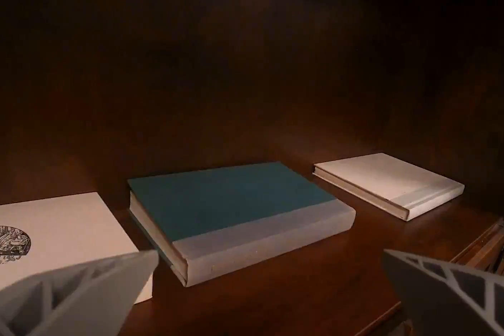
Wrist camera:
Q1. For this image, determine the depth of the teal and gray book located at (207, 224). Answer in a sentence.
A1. I'd estimate 14.0 inches.

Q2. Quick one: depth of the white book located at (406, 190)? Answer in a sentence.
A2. The depth is 22.7 inches.

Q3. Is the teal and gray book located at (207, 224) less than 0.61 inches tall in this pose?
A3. No.

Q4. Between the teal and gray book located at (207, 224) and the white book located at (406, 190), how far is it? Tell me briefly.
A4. Straight line: 14.5 inches.

